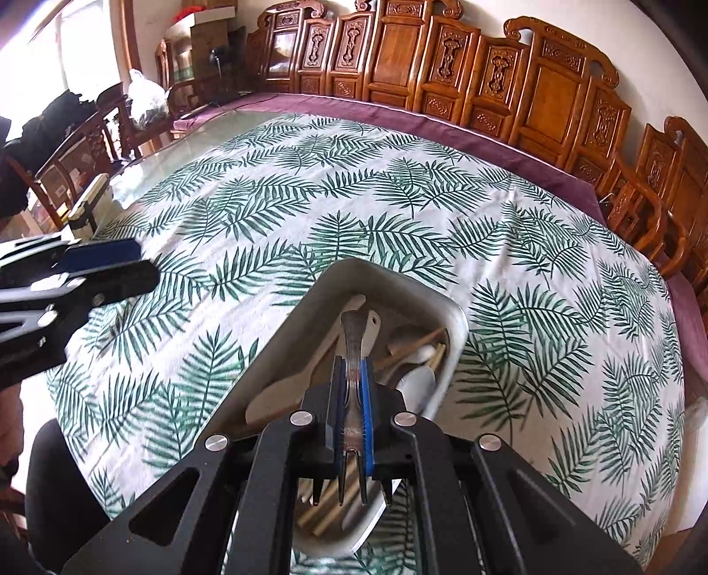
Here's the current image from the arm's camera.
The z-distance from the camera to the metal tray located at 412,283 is 0.219 meters.
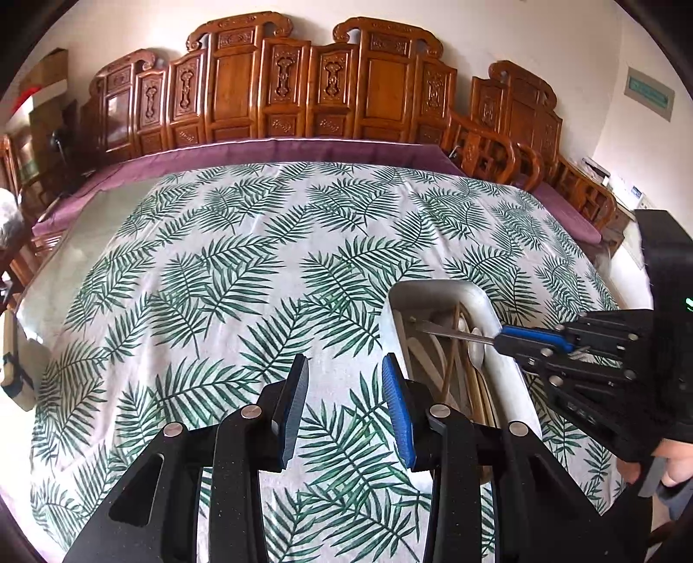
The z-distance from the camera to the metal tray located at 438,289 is 0.290 meters.
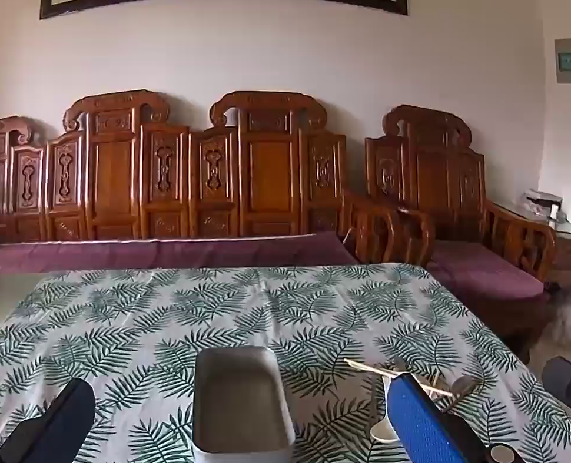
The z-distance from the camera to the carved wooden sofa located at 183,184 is 1.546 meters.
